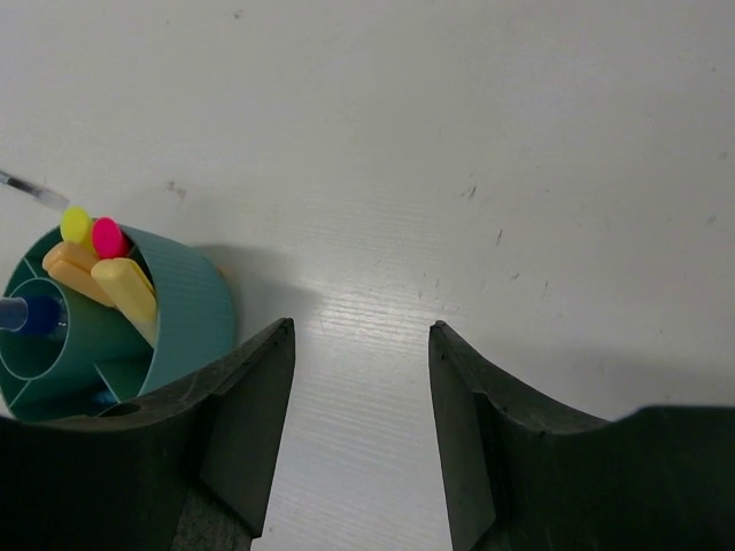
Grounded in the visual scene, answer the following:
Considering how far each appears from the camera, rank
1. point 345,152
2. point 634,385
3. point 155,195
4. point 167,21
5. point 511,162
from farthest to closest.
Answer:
1. point 167,21
2. point 155,195
3. point 345,152
4. point 511,162
5. point 634,385

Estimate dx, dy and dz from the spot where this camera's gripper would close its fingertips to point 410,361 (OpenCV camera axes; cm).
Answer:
(2.9, 4.2, 16.0)

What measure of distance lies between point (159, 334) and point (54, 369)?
0.062 m

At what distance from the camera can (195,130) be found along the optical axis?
15.81 inches

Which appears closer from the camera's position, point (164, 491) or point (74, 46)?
point (164, 491)

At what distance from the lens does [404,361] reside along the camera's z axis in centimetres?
31.1

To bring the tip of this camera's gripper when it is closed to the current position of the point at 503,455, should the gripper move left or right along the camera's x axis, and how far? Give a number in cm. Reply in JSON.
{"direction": "right", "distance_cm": 2.3}

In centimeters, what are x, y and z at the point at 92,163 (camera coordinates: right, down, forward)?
(-28.1, -10.7, 44.0)

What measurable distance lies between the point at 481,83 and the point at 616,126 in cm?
9.5

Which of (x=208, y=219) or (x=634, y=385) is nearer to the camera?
(x=634, y=385)

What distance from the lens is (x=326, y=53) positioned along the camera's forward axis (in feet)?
1.205

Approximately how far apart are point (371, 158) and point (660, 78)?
0.197 meters

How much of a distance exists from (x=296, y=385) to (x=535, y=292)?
0.182 meters

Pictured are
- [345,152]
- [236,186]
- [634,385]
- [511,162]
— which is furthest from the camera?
[236,186]

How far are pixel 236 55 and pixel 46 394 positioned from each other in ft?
1.017

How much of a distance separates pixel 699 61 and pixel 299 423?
35.7 centimetres

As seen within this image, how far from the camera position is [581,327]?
0.911 feet

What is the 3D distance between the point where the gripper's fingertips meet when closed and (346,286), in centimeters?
18.5

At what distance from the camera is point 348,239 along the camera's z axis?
338mm

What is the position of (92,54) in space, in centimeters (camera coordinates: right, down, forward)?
(-29.6, -22.6, 46.2)

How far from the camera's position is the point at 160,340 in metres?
0.267

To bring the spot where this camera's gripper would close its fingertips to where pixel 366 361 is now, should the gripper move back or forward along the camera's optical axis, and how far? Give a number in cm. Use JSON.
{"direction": "forward", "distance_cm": 17.1}

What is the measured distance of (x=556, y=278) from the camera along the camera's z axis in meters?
0.286

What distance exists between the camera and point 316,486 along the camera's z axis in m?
0.319

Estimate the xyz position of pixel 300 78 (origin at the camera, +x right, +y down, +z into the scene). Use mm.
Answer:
(-64, -161, 372)

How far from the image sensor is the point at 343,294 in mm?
333

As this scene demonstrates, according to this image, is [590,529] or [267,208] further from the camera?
[267,208]
